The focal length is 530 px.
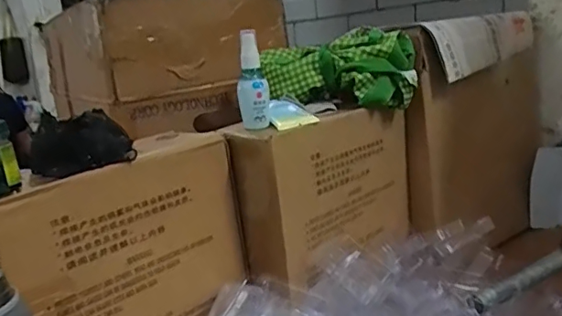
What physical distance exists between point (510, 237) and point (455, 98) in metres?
0.298

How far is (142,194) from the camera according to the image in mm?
566

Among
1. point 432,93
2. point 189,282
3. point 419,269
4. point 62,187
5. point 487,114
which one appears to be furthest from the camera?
point 487,114

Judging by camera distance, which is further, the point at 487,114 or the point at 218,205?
the point at 487,114

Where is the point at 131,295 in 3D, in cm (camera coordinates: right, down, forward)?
(-16.2, 14.9, 57.3)

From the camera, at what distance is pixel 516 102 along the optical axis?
957mm

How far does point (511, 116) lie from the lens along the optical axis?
37.37 inches

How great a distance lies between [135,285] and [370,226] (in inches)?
13.58

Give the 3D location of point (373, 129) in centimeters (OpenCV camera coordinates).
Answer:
(13.1, -4.1, 74.7)

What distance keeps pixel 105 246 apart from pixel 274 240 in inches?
7.83

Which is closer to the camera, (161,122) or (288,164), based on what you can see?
(288,164)

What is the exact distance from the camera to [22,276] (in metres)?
0.488

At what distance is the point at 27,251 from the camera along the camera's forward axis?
19.33 inches

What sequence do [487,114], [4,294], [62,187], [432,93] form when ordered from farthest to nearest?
[487,114], [432,93], [62,187], [4,294]

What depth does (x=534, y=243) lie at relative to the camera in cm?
94.8

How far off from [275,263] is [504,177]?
50.6 centimetres

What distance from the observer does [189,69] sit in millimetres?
814

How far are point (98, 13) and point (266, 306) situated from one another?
0.475 m

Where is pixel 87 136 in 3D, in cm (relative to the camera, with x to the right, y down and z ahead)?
(-19.9, -2.2, 54.3)

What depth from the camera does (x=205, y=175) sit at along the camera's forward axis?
2.066 feet

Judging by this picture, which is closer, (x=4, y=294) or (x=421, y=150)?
(x=4, y=294)

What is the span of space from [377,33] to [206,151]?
0.322 m

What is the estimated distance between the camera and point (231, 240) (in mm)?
657
